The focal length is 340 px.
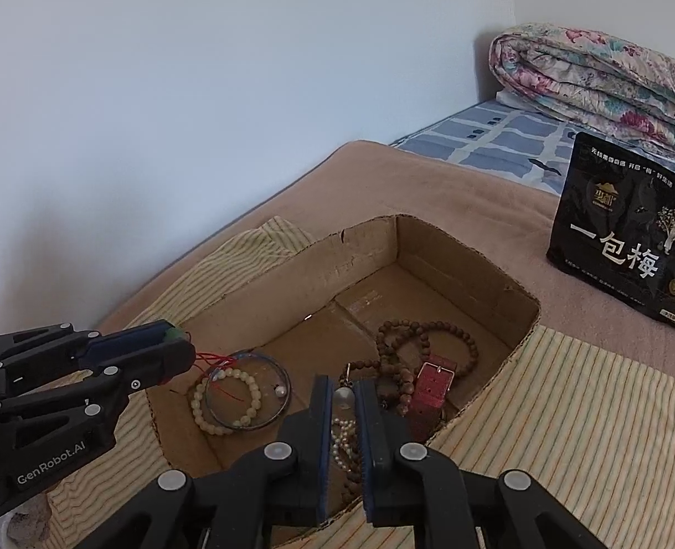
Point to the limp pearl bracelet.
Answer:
[343,439]

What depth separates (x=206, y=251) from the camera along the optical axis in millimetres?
419

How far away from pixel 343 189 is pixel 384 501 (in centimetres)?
46.3

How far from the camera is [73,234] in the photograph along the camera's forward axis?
0.307 m

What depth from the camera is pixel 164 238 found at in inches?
16.10

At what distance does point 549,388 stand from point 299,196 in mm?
403

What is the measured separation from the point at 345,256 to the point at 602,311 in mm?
268

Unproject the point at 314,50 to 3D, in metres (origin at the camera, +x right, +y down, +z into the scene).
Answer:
(-0.036, -0.356, 0.456)

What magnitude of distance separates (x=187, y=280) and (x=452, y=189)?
1.228 ft

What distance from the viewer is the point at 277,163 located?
0.503 meters

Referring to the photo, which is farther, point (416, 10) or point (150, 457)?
point (416, 10)

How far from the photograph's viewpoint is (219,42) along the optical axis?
1.134 ft

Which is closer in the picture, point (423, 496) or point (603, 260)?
point (423, 496)

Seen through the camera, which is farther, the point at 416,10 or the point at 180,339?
the point at 416,10

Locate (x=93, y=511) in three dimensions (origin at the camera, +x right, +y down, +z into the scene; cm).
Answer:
(-20.6, 19.4, 17.6)

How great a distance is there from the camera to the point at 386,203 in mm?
450

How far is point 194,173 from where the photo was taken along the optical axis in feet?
1.335

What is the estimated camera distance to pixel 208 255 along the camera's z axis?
41.2 centimetres
